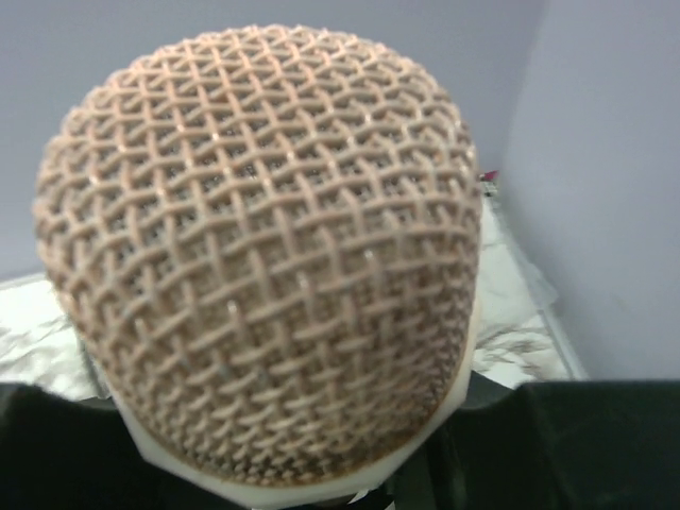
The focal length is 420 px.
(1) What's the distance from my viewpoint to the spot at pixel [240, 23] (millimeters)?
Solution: 363
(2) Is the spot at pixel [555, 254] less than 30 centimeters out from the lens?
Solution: no
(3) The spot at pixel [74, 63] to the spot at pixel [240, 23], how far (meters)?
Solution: 0.150
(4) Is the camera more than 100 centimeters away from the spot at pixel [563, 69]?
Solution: no
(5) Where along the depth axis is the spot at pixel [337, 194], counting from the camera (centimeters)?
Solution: 5.5
